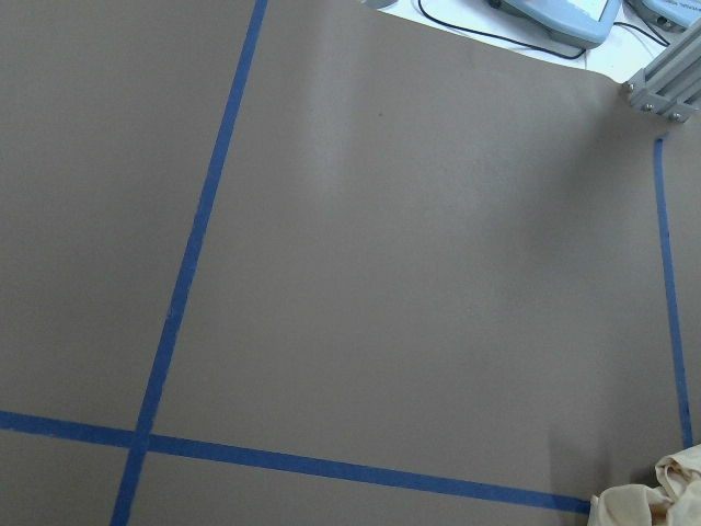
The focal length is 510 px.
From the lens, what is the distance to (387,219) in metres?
0.402

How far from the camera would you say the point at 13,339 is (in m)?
0.313

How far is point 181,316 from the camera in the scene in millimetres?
342

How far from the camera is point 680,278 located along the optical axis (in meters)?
0.453

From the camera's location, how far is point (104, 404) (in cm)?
31.4

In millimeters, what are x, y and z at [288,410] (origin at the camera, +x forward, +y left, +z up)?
(338, 42, -96)

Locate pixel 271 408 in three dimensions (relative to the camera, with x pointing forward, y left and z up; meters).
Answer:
(0.336, 0.053, -0.094)

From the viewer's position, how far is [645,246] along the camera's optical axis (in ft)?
1.495

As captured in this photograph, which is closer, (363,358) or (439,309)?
(363,358)

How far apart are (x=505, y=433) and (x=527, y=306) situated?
10.1 cm

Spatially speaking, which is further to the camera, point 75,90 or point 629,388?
point 629,388

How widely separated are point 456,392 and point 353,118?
23.4 centimetres

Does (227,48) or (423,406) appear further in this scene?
(227,48)

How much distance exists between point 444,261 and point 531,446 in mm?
150

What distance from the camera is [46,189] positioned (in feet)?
1.140

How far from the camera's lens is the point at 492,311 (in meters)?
0.398

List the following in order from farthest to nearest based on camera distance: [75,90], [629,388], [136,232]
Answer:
[629,388], [75,90], [136,232]

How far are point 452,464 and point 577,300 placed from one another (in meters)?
0.173

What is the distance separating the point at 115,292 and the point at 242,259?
0.281 feet

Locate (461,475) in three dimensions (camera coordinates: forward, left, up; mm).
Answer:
(351, -76, -144)

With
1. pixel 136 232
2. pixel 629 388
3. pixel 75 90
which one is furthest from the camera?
pixel 629 388

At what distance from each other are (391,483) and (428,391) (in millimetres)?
67

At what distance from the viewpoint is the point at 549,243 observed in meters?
0.431
